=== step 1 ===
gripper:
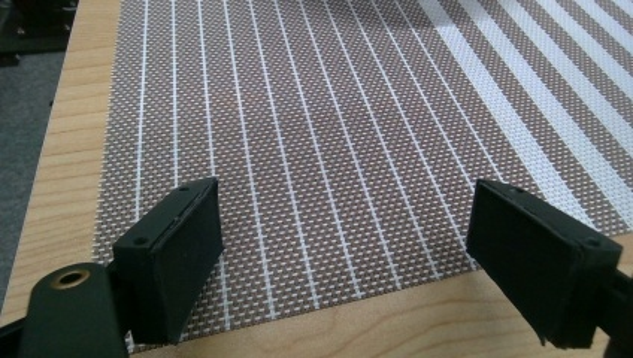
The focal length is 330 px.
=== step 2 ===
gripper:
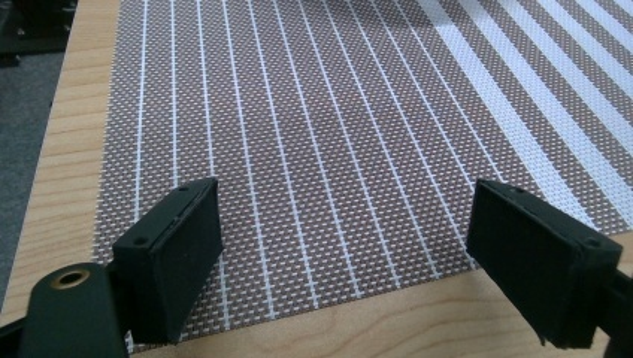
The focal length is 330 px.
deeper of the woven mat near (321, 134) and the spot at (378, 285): the woven mat near (321, 134)
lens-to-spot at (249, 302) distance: 3.8 inches
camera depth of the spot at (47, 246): 4.0 inches
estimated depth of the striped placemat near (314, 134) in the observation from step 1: 5.0 inches
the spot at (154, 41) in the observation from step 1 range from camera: 5.9 inches
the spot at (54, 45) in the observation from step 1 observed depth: 44.7 inches
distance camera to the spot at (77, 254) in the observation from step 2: 4.0 inches
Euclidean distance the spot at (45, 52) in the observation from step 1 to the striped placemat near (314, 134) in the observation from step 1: 58.2 inches
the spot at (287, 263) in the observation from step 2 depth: 4.0 inches
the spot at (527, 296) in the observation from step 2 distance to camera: 2.8 inches
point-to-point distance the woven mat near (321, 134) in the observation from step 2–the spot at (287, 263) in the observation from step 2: 2.0 inches
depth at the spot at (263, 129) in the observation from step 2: 5.0 inches
